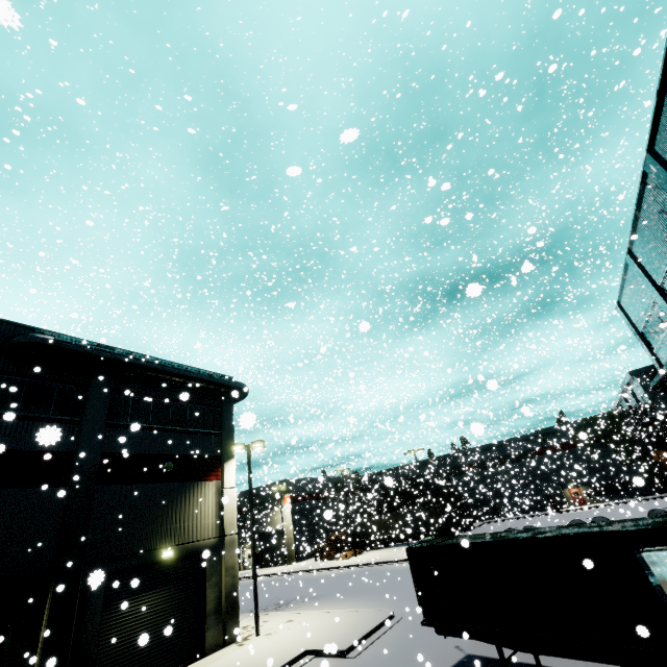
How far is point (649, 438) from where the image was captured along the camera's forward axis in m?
59.7

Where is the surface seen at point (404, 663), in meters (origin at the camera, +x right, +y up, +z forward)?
(2.61, -12.05, 12.19)

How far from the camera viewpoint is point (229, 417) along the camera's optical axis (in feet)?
75.0

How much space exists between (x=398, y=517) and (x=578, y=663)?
130 ft

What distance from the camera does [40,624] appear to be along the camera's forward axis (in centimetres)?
1229

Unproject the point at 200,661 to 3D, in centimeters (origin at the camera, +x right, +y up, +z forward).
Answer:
(-622, -1534, 1561)

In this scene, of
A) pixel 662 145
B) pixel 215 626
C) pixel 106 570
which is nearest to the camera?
pixel 662 145

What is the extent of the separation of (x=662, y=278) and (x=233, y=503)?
26619mm

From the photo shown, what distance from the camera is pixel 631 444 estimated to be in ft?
152

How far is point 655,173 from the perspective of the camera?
1300 cm

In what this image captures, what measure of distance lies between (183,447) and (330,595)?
16246 millimetres

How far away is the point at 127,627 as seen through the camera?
14.5 metres

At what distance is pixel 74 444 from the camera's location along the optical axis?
50.3 ft

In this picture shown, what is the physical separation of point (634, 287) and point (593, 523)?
18.0m

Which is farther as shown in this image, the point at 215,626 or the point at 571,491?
the point at 571,491

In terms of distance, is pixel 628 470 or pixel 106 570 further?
pixel 628 470

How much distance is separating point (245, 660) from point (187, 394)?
15.8 meters

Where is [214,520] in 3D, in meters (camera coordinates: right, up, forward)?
(-6.89, -10.80, 19.25)

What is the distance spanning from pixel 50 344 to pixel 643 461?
6444 centimetres

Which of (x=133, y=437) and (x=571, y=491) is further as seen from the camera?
(x=571, y=491)

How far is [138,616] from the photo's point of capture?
1496 centimetres

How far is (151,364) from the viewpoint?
1856 centimetres

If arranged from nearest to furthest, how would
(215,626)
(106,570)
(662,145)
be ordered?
(662,145) → (106,570) → (215,626)
